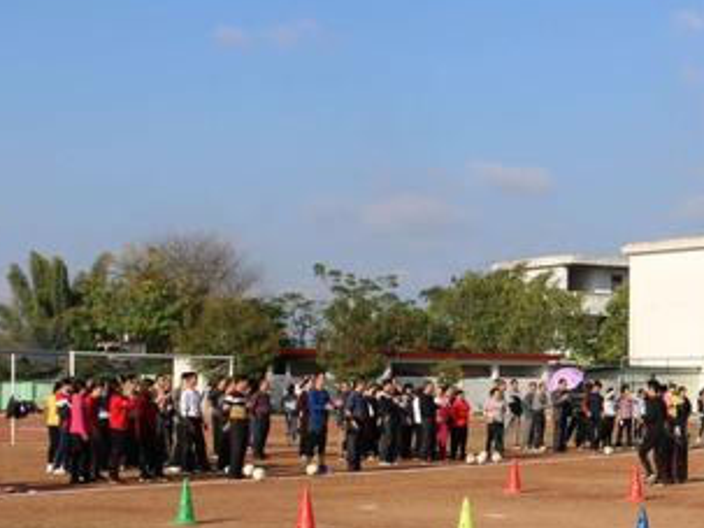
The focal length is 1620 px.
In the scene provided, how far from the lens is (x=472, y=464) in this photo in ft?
107

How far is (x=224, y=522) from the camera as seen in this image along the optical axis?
18776 millimetres

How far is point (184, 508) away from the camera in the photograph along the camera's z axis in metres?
18.4

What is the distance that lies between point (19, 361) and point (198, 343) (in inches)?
417

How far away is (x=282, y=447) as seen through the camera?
126 feet

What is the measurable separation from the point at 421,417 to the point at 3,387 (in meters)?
30.1

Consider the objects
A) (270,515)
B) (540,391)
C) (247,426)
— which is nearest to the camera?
(270,515)

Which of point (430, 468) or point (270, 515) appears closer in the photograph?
point (270, 515)

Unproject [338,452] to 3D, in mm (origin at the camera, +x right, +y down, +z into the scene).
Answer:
(-324, 4479, 38684)

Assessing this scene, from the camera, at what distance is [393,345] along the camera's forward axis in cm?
7933

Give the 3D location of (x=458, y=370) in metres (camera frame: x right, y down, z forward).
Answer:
(5.05, 5.05, 76.41)

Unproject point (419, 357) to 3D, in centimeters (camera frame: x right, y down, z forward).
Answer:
(323, 445, 7758)

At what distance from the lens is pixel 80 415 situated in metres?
25.3

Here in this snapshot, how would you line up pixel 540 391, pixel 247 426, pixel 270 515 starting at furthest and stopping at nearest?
pixel 540 391, pixel 247 426, pixel 270 515

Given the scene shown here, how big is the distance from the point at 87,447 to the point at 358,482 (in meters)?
4.42

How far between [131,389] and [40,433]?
20654 millimetres

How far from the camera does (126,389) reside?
27.1 metres

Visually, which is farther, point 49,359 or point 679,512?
point 49,359

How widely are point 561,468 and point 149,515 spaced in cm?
1361

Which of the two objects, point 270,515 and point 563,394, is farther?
point 563,394

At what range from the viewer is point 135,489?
24.1m

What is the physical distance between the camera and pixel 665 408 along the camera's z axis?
2564 centimetres

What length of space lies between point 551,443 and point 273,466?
11.3 metres
